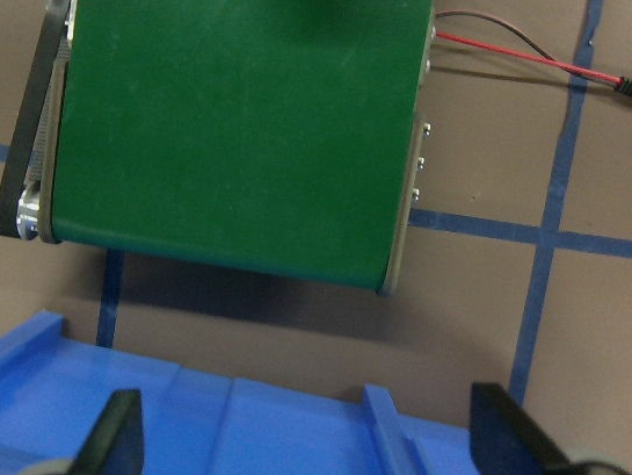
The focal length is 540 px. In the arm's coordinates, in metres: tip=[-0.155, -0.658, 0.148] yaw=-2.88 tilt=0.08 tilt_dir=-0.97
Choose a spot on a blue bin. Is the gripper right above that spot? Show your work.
Blue bin: at (14, 403)
Where the gripper would land: (292, 294)
Error right in the picture ≈ -0.120 m
Error up in the picture ≈ -0.027 m
Picture right, in the arm's axes = (cos(yaw), sin(yaw)) = (cos(-2.88), sin(-2.88)) = (-0.966, -0.259)
Picture up, in the arm's axes = (-sin(yaw), cos(yaw)) = (0.259, -0.966)
Move = error right × picture right + error up × picture up = -0.120 × (-0.966, -0.259) + (-0.027) × (0.259, -0.966) = (0.109, 0.057) m
Target = tip + move = (-0.155, -0.658) + (0.109, 0.057) = (-0.046, -0.601) m
Length of the move = √(0.109² + 0.057²) = 0.123 m
Lined up (within 0.02 m)? 0.123 ≥ 0.02, so no
